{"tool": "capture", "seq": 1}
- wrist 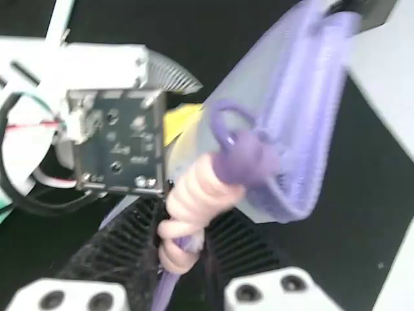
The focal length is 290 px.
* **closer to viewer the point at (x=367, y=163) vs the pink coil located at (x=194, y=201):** The pink coil located at (x=194, y=201)
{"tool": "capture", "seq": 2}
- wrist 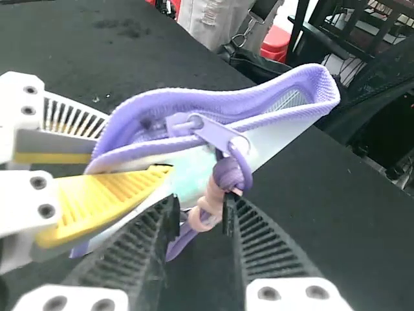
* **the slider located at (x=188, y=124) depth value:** 118 mm
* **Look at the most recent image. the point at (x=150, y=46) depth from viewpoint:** 507 mm
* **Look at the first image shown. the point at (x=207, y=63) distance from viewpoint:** 335 mm
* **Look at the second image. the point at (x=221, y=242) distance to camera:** 307 mm
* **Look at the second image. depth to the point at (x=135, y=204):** 131 mm
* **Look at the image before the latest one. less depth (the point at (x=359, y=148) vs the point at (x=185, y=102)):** The point at (x=185, y=102)
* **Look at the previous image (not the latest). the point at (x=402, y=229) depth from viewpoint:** 495 mm
